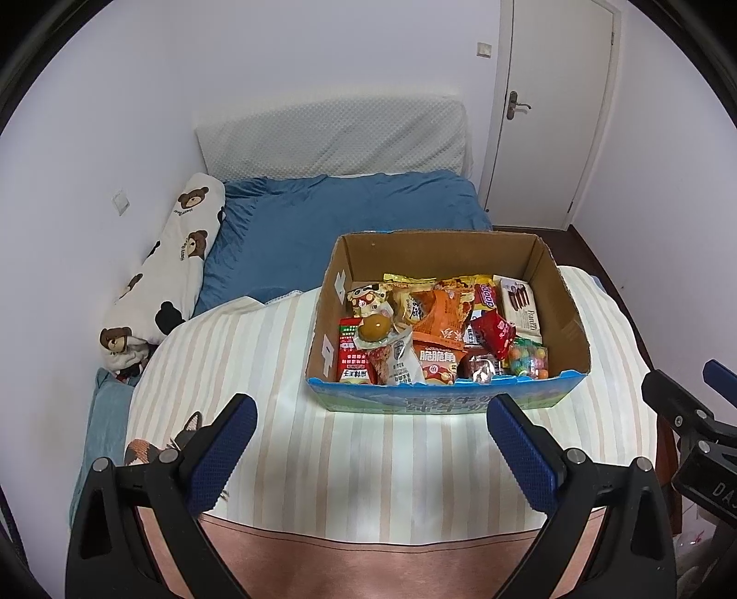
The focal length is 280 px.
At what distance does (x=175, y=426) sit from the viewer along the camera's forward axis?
32.9 cm

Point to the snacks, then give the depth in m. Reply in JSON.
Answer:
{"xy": [442, 337], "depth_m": 0.355}

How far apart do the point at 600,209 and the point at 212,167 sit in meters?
2.508

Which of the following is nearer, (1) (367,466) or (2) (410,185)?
(1) (367,466)

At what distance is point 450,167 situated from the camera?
1.389 m

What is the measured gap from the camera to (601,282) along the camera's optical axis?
145.9 centimetres

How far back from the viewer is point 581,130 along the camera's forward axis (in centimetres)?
113.6

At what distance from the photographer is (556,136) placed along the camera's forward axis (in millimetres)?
1216

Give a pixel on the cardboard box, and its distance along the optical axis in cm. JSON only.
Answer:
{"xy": [567, 318], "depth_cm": 31.4}

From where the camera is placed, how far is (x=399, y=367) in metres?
0.328

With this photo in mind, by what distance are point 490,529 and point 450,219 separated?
3.484ft

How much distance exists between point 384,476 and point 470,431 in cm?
12.4

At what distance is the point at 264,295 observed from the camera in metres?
0.659

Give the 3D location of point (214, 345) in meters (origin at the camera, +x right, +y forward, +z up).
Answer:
(-0.251, 0.401, -0.052)

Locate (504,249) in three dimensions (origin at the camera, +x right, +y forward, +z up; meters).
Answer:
(0.213, 0.411, 0.101)

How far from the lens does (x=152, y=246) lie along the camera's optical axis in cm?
94.7

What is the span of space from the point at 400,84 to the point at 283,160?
2.461ft

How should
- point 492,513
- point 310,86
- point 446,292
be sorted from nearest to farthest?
point 492,513, point 446,292, point 310,86

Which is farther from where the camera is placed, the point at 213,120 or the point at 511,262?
the point at 213,120
